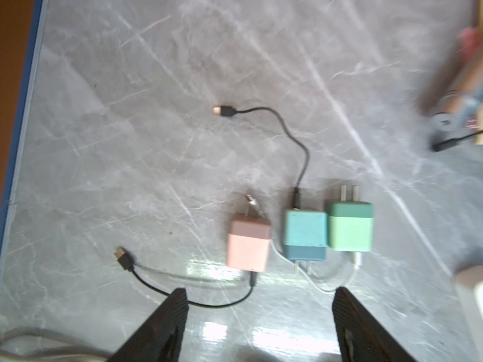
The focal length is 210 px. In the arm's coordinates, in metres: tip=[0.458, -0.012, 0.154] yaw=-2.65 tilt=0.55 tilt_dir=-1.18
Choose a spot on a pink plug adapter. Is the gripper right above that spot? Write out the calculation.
Pink plug adapter: at (249, 236)
Where the gripper would land: (256, 247)
Gap right in the image ≈ -0.006 m
Gap up in the image ≈ 0.009 m
Image right, in the arm's axes = (cos(yaw), sin(yaw)) = (cos(-2.65), sin(-2.65)) = (-0.882, -0.472)
Image up, in the arm's axes = (-sin(yaw), cos(yaw)) = (0.472, -0.882)
Move = gap right × image right + gap up × image up = -0.006 × (-0.882, -0.472) + 0.009 × (0.472, -0.882) = (0.010, -0.005) m
Target = tip + move = (0.458, -0.012) + (0.010, -0.005) = (0.468, -0.017) m
Length of the move = √(0.010² + (-0.005)²) = 0.011 m
Lined up (within 0.02 m)? 0.011 < 0.02, so yes
